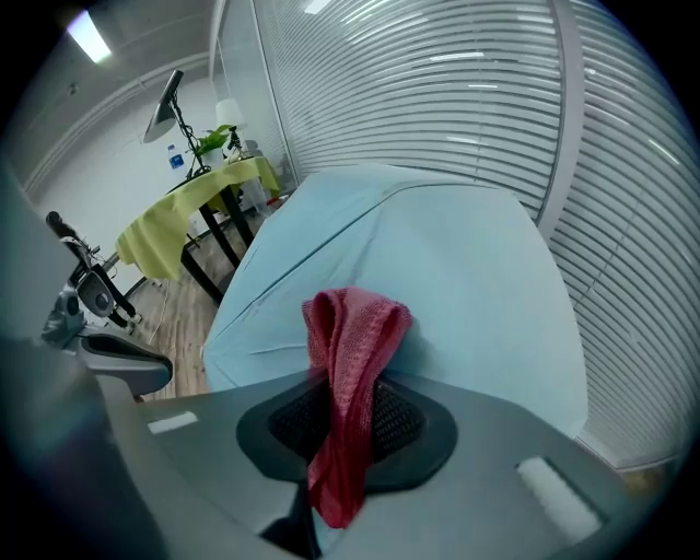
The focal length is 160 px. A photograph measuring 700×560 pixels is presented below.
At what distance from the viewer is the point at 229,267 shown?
1.462m

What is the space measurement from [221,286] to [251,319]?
143.7 cm

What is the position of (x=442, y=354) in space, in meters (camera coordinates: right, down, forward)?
(0.062, 0.050, 0.098)

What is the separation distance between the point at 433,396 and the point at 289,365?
12.7 centimetres

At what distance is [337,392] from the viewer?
82mm

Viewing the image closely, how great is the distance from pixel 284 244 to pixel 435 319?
210 mm

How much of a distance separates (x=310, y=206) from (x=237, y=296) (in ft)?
0.633

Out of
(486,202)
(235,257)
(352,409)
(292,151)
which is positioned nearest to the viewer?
(352,409)

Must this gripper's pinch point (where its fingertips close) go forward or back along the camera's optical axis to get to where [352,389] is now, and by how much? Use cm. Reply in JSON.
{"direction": "back", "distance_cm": 2.8}

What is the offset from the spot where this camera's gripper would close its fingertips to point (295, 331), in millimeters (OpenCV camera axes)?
(-46, -3, 45)

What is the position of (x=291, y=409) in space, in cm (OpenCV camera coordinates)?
(-2.5, 5.5, 5.8)

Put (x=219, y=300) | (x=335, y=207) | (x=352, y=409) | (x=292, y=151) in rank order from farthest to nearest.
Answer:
(x=219, y=300)
(x=292, y=151)
(x=335, y=207)
(x=352, y=409)

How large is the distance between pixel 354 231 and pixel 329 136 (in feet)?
2.236

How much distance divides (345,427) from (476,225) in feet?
0.607

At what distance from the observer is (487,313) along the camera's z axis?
0.097 m

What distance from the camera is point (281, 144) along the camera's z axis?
2.740 ft

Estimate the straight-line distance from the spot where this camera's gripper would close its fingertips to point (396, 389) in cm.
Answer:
4.7

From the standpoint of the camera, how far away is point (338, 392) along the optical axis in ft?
0.266

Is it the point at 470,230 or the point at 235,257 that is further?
the point at 235,257

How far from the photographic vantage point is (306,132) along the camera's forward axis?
640 millimetres

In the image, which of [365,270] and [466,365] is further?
[365,270]

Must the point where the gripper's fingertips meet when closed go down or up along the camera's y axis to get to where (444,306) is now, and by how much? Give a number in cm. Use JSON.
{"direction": "up", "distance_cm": 3.4}

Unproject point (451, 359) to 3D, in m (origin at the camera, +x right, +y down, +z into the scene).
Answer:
(0.067, 0.053, 0.094)

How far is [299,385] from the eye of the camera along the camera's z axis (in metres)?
0.073

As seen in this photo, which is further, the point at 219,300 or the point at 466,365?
the point at 219,300

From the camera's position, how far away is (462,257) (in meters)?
0.117

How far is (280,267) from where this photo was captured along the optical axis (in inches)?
8.06
